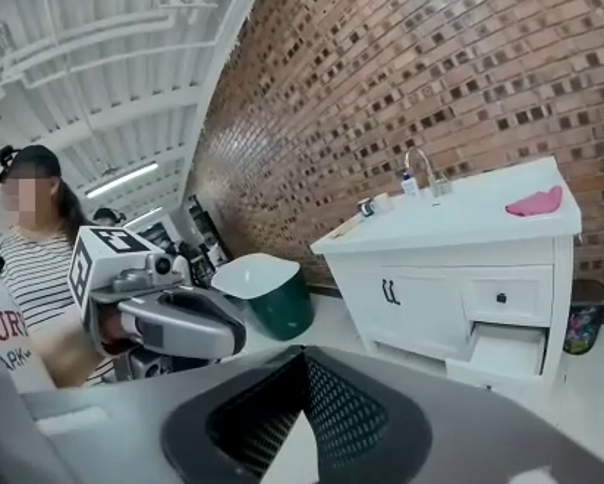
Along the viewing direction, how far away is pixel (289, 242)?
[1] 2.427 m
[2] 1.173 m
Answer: [1] 2.427 m
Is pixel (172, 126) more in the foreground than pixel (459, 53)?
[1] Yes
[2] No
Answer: [2] No
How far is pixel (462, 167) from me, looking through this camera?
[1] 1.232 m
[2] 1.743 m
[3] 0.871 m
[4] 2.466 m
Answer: [3] 0.871 m
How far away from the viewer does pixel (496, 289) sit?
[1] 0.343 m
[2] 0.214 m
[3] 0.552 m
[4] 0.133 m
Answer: [3] 0.552 m
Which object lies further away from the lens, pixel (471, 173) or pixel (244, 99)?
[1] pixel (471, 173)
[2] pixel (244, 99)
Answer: [2] pixel (244, 99)
